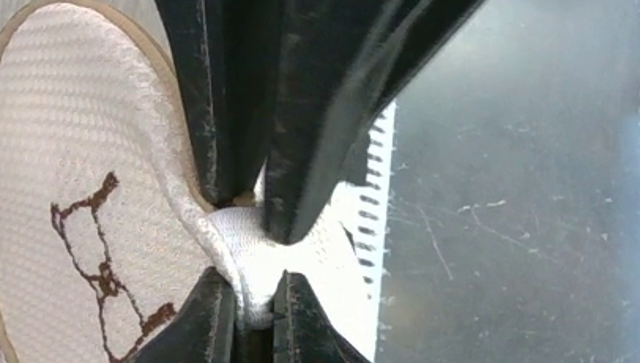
sensor-to-spot at (96, 172) distance (mm) = 174
nearer of the spot at (588, 111) and the spot at (156, 59) = spot at (156, 59)
the spot at (421, 330) camera range (mm) = 491
the spot at (322, 332) distance from viewpoint (mm) = 102
depth at the spot at (517, 63) (mm) = 615
the spot at (183, 62) distance to camera (mm) = 106
